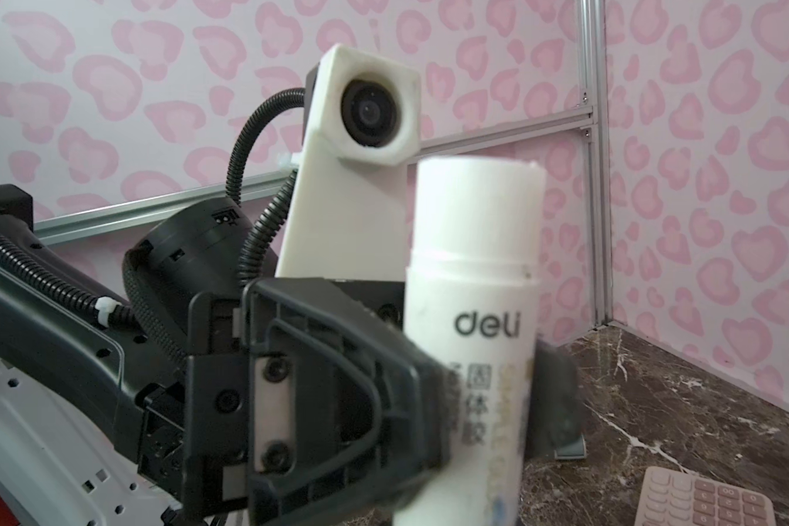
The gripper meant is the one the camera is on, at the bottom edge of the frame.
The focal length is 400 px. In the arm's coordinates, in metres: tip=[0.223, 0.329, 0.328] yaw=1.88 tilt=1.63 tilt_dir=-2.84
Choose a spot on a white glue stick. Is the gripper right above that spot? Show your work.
White glue stick: pixel (471, 306)
Going straight down, the gripper lands at: (442, 513)
Error right in the picture ≈ 0.015 m
Error up in the picture ≈ -0.008 m (measured parallel to the ground, though from here the point appears above the landing spot)
Picture right, in the arm's axes = (cos(yaw), sin(yaw)) = (cos(1.88), sin(1.88)) = (-0.304, 0.953)
Picture up, in the arm's axes = (-sin(yaw), cos(yaw)) = (-0.953, -0.304)
Move = error right × picture right + error up × picture up = 0.015 × (-0.304, 0.953) + (-0.008) × (-0.953, -0.304) = (0.003, 0.017) m
Target = tip + move = (0.223, 0.329) + (0.003, 0.017) = (0.226, 0.346) m
Length of the move = √(0.003² + 0.017²) = 0.017 m
Lined up (within 0.02 m)? 0.017 < 0.02, so yes
